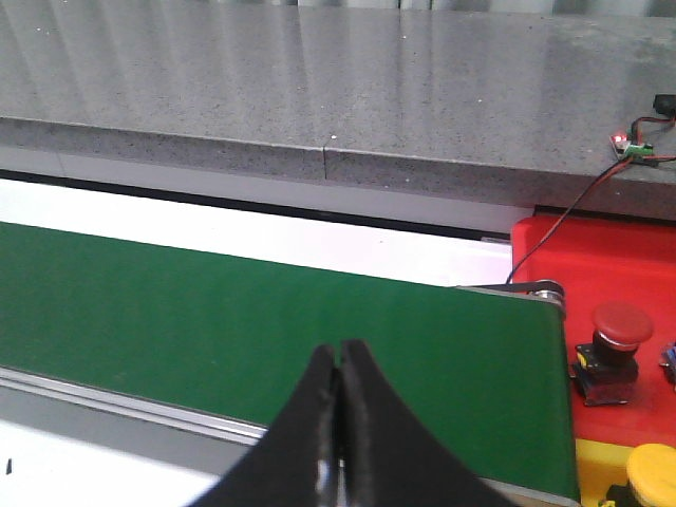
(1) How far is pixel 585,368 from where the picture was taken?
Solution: I'd say 37.5 centimetres.
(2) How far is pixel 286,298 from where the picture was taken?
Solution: I'd say 39.7 centimetres.
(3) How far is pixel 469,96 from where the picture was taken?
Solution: I'd say 64.5 centimetres.
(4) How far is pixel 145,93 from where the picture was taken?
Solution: I'd say 68.8 centimetres.
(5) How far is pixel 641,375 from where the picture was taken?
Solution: I'd say 40.9 centimetres.
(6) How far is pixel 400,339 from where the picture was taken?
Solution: I'd say 35.9 centimetres.
